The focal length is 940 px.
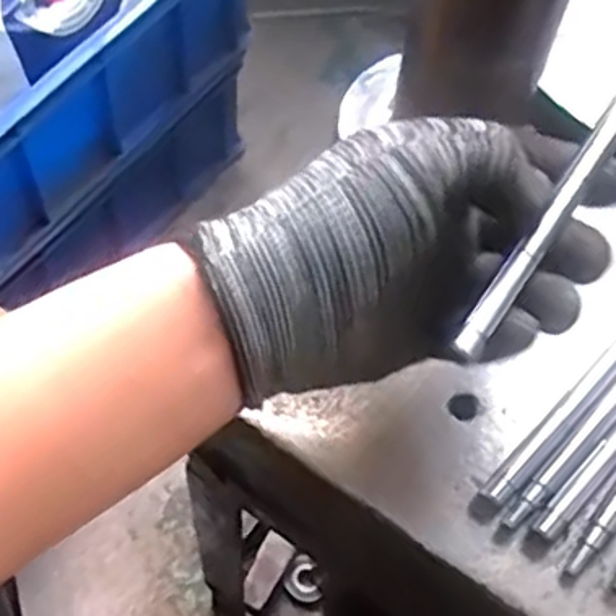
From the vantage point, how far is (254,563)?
772 millimetres

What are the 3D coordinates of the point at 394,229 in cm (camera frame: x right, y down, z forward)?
(2.8, -2.5, 31.1)

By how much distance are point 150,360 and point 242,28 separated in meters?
0.642

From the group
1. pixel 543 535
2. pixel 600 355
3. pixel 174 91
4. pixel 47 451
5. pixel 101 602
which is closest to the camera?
pixel 47 451

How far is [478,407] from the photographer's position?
16.33 inches

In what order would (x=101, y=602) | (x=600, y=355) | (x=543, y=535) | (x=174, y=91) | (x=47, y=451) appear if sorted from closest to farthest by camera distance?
(x=47, y=451), (x=543, y=535), (x=600, y=355), (x=101, y=602), (x=174, y=91)

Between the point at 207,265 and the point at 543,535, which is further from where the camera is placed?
the point at 543,535

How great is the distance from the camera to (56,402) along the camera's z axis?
0.984ft

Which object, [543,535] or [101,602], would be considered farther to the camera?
[101,602]

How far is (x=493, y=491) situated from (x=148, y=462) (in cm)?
15.2

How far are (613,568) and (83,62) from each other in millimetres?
541

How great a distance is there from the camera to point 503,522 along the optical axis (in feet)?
1.274

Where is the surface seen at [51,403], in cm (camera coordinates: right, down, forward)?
(-8.3, 3.1, 29.9)

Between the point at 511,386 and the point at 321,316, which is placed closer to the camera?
the point at 321,316

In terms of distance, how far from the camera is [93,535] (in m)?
0.810

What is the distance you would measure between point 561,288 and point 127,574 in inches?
22.62

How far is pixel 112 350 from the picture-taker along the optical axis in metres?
0.306

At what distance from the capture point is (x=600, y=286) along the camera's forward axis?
1.444 feet

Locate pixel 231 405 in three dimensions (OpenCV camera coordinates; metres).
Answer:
(-0.027, 0.034, 0.325)

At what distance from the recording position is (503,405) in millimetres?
418

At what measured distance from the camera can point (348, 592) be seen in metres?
0.815

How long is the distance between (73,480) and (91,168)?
56.1 cm

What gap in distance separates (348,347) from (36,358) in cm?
10.7
